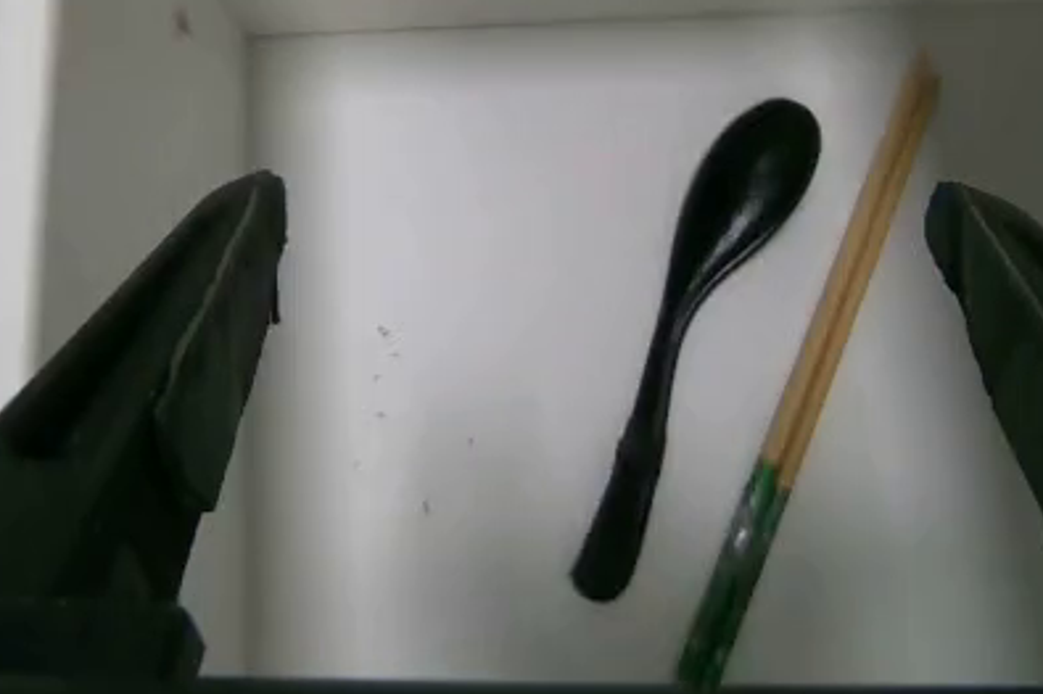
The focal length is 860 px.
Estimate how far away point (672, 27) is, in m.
0.32
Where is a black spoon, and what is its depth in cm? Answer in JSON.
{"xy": [748, 188], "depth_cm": 28.8}
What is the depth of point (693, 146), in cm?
30.7
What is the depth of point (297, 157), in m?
0.30
